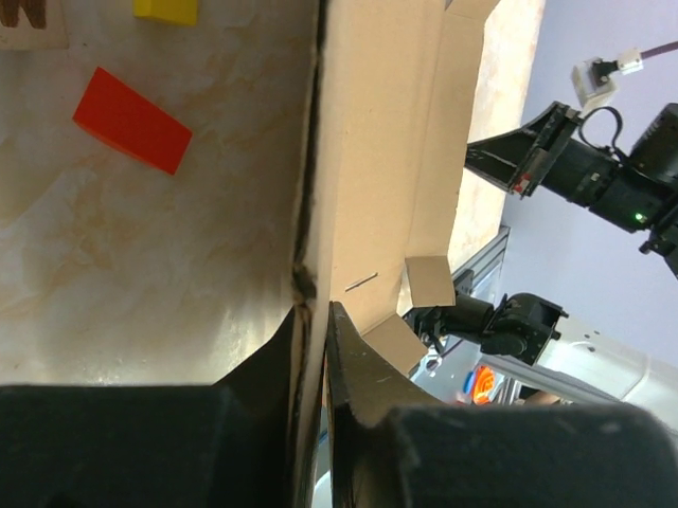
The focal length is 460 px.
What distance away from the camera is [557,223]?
2.832 feet

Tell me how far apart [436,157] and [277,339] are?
0.404 meters

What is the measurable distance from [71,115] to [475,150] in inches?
16.39

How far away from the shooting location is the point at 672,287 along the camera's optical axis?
793 mm

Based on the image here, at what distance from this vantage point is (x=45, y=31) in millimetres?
145

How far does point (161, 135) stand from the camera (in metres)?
0.208

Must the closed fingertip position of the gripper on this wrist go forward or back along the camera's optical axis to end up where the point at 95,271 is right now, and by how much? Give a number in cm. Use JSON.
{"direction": "forward", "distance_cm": 6.5}

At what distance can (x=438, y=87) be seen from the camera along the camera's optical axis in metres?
0.450

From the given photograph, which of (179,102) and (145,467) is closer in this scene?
(145,467)

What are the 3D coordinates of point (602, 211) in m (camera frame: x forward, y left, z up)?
(0.470, -0.264, 0.043)

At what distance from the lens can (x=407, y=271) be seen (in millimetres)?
497

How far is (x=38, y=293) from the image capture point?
19.4 cm

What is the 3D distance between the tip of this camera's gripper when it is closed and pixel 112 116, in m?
0.122

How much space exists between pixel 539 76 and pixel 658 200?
434 millimetres

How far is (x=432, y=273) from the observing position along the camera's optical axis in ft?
1.631

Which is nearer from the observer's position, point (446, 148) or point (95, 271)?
point (95, 271)

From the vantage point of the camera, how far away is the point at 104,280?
8.64 inches

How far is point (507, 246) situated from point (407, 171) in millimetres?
554

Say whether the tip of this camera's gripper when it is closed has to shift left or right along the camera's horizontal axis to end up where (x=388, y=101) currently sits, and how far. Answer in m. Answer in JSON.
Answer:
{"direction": "right", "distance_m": 0.048}

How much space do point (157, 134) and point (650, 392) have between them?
1.949 feet

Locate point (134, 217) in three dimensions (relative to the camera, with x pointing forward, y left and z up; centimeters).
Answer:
(22.4, 10.3, 1.8)

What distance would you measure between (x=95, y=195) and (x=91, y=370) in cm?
9.1

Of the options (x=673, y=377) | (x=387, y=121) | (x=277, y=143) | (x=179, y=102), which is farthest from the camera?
(x=673, y=377)

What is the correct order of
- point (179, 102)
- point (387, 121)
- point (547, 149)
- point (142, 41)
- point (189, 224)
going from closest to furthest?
1. point (142, 41)
2. point (179, 102)
3. point (189, 224)
4. point (387, 121)
5. point (547, 149)

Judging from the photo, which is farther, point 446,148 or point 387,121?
point 446,148

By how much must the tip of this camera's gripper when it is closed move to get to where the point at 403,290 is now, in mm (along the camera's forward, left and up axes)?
(373, -79, -22)

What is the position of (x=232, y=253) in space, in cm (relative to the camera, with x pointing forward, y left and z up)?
(29.1, 6.9, 0.0)
